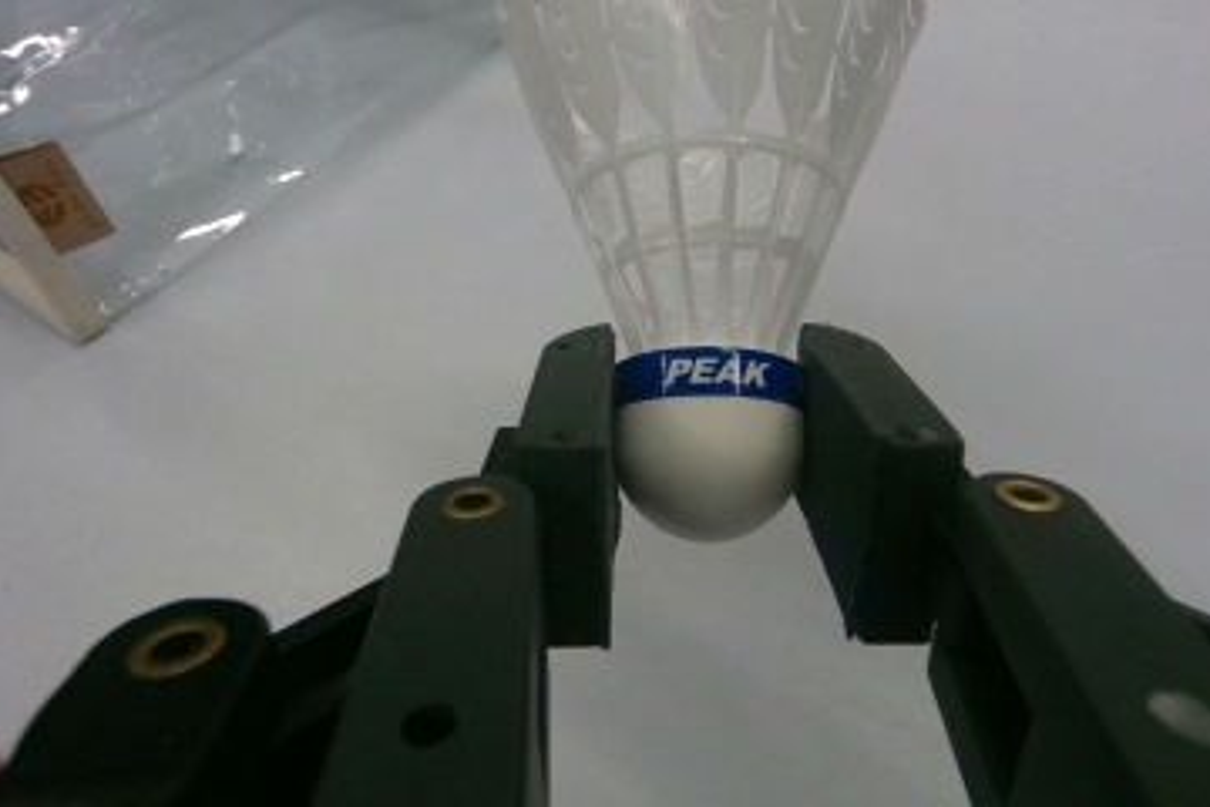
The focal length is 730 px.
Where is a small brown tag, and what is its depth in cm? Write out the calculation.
Position in the image: (38, 176)
Endpoints: (32, 210), (79, 178)
Apparent size = sqrt((79 - 32)^2 + (210 - 178)^2) = 57 px
Real size ≈ 1.6 cm
Distance = focal length * real size / apparent size = 730 * 1.6 / 57 = 20.5 cm
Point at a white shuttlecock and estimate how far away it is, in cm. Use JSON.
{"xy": [741, 173], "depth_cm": 9.2}
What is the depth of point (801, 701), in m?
0.159
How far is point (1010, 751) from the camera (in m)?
0.066
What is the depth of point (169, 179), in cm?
28.7
